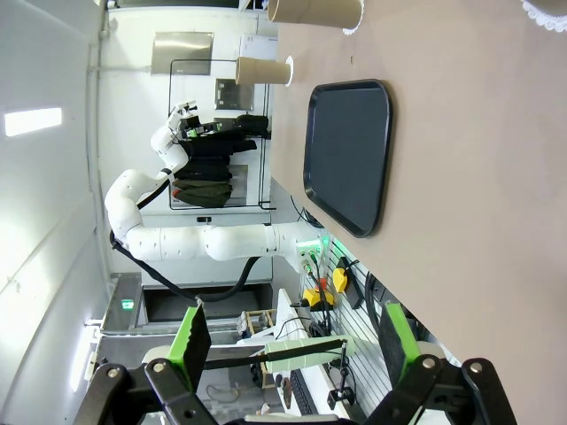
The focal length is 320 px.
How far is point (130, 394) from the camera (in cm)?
9.6
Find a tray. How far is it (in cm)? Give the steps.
Position in the image: (349, 119)
Endpoints: (341, 223), (353, 81)
Size in the image = √((353 - 341)² + (223 - 81)²) = 143 px
True size ≈ 26.5 cm
Depth = focal length × true size / size in the image = 320 × 26.5 / 143 = 59.3 cm
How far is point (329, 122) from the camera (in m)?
0.652
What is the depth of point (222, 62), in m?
3.912
